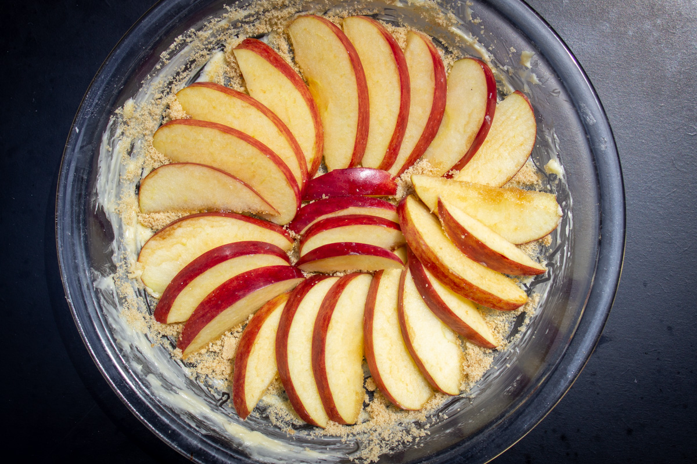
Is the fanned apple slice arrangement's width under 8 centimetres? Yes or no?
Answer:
no
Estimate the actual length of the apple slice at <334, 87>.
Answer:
7.1 centimetres
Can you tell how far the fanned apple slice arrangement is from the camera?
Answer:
19.3 centimetres
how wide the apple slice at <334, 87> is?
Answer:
2.5 centimetres
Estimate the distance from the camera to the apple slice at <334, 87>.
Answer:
19.9 centimetres
